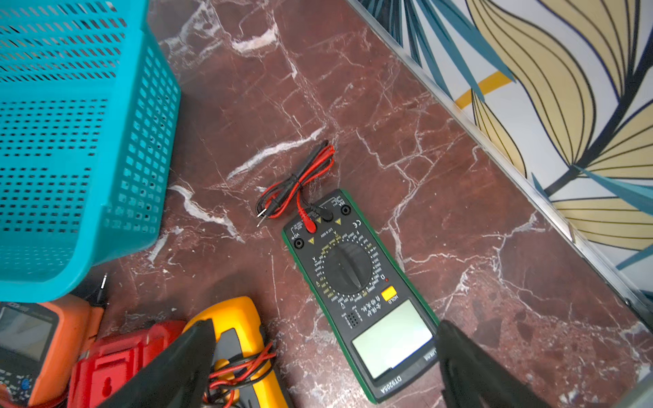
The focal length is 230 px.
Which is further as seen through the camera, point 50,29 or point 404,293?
point 50,29

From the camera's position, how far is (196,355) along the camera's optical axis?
83 millimetres

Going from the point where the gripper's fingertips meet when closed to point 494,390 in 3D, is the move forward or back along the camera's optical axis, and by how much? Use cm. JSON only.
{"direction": "back", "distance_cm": 3.2}

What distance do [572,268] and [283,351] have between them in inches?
11.69

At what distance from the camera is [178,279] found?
0.256 metres

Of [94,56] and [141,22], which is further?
[94,56]

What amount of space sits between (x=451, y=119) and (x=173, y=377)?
1.019ft

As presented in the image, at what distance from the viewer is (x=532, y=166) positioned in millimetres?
278

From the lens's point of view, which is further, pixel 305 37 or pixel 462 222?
pixel 305 37

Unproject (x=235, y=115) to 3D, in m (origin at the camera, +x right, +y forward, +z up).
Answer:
(-0.109, 0.291, 0.102)

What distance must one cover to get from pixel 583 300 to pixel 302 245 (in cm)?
27.5

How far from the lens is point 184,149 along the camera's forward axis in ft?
0.941

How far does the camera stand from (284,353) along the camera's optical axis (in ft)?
0.762

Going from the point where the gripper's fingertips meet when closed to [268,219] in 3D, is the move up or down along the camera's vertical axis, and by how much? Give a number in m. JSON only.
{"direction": "up", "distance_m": 0.031}

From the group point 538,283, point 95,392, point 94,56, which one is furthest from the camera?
point 94,56

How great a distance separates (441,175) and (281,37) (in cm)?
26.5

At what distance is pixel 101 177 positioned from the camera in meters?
0.167

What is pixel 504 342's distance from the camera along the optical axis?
0.716 ft

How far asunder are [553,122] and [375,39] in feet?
0.697

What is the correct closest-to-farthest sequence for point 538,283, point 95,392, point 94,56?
point 95,392 < point 538,283 < point 94,56

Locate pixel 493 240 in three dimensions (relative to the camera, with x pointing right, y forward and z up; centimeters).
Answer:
(17.9, 23.7, -3.8)

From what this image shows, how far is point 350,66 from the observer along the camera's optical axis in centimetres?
29.1

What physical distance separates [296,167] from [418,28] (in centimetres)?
24.0

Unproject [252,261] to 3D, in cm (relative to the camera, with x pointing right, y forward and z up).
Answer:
(-7.6, 25.3, -6.3)

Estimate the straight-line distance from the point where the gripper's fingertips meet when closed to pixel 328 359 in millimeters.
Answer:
164

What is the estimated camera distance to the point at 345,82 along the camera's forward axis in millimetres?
287

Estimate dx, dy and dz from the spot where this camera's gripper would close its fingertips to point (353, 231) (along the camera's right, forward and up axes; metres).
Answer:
(0.031, 0.129, 0.023)
